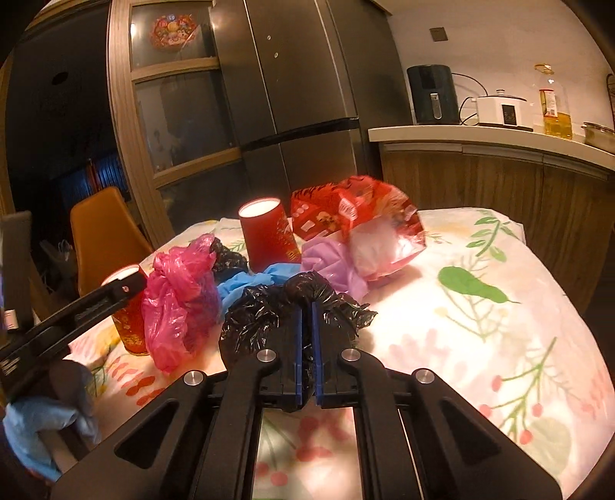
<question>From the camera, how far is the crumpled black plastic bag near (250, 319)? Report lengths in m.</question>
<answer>0.133 m.</answer>
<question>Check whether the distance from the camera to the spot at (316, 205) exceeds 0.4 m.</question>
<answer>No.</answer>
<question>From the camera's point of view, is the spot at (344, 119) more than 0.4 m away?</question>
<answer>Yes.</answer>
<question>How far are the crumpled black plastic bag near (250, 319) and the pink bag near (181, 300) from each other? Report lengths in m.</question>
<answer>0.073 m.</answer>
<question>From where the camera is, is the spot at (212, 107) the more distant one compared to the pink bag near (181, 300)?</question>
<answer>Yes.</answer>
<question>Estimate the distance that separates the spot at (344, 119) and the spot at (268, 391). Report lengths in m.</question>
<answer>0.817 m.</answer>
